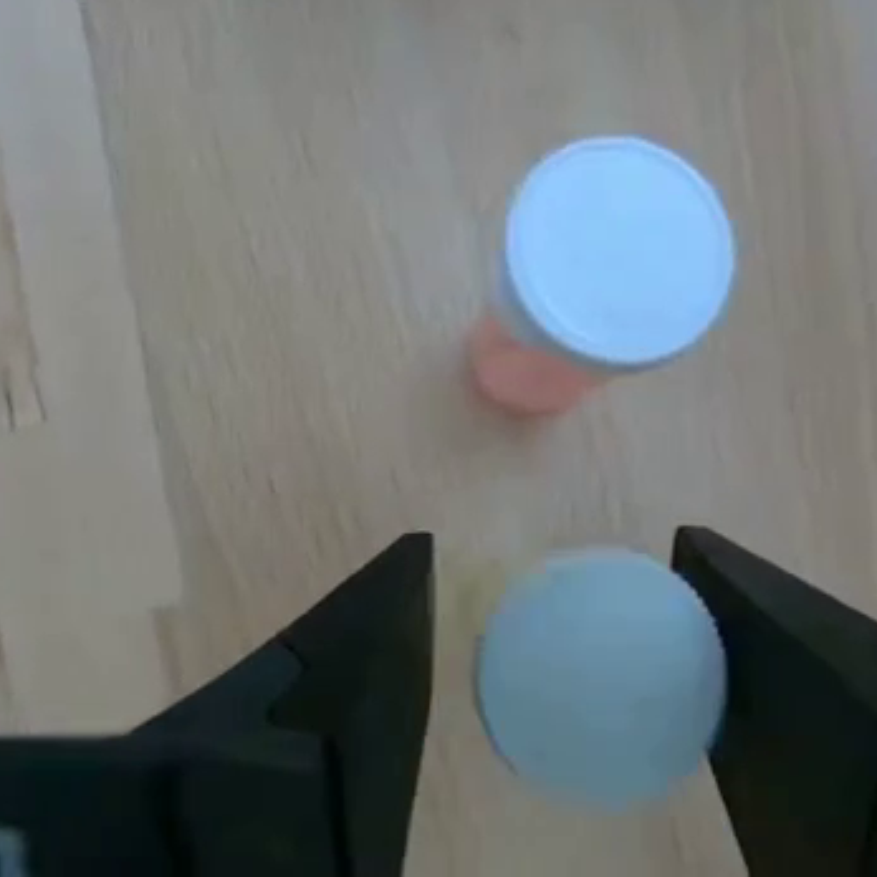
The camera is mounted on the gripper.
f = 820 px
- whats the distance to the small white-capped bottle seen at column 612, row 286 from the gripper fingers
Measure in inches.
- 1.6 in
